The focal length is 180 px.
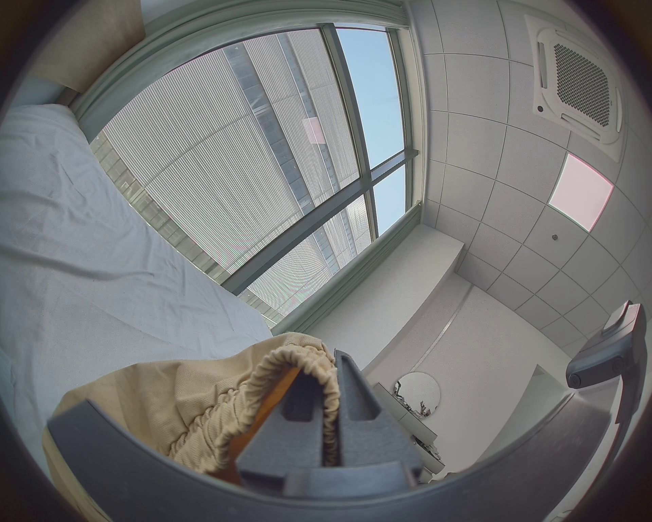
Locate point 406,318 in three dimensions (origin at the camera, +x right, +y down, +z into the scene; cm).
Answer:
(94.0, 66.4, 188.9)

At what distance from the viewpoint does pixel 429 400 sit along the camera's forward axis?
1767mm

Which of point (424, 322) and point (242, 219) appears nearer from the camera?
point (242, 219)

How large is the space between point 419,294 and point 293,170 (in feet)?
6.369

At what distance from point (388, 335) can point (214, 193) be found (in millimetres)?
2093

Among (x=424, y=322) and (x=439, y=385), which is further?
(x=424, y=322)

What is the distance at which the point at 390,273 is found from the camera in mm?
2274

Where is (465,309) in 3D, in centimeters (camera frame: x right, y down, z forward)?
(222.8, 76.5, 230.3)

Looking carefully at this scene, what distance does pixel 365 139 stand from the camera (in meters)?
1.495

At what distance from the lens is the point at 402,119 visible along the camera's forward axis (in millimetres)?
1599

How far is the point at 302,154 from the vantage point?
3.989ft

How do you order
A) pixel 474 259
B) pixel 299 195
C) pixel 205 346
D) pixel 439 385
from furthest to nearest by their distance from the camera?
pixel 474 259 → pixel 439 385 → pixel 299 195 → pixel 205 346

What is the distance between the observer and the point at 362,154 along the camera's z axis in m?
1.495

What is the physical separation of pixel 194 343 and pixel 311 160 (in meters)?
1.395

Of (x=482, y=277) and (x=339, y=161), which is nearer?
(x=339, y=161)

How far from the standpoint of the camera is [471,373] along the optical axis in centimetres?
177.4

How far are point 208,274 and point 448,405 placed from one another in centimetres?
318.7

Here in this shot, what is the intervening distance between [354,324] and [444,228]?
75.16 inches

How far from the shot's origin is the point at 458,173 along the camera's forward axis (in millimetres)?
1601

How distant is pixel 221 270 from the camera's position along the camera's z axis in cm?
124.9

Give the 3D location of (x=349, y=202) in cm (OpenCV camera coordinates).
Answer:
(22.6, -55.3, 160.3)

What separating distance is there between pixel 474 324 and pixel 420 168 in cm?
244.7

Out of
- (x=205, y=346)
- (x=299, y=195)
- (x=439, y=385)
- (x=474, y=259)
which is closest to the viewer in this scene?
(x=205, y=346)
